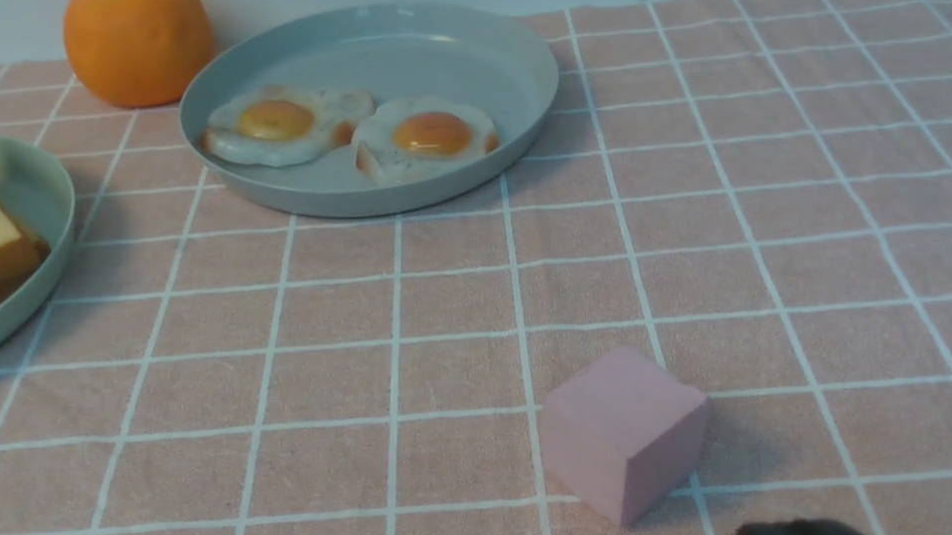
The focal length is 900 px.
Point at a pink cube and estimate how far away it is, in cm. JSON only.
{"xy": [623, 430], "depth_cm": 28.5}
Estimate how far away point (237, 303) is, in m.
0.422
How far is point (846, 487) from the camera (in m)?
0.317
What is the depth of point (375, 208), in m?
0.454
